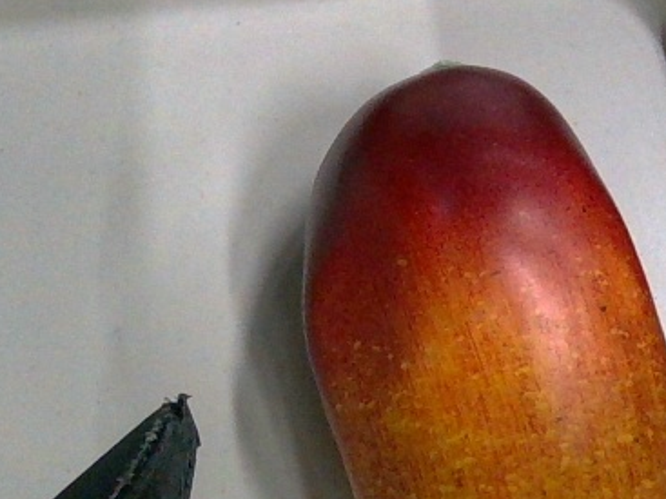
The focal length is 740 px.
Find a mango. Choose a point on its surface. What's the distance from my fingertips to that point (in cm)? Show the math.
Where the fingertips would meet: at (483, 410), depth ≈ 10.0 cm
Mango: at (494, 374), depth ≈ 10.6 cm
Forward = object depth - fingertip depth = 10.6 - 10.0 = 0.6 cm
Right of the fingertips ≈ 0.2 cm
Down from the fingertips ≈ -0.4 cm
Total distance = sqrt(forward^2 + right^2 + down^2) = sqrt(0.6^2 + 0.2^2 + (-0.4)^2) = 0.7 cm
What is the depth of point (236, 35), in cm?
19.3
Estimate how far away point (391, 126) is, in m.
0.129
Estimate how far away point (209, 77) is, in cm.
18.9
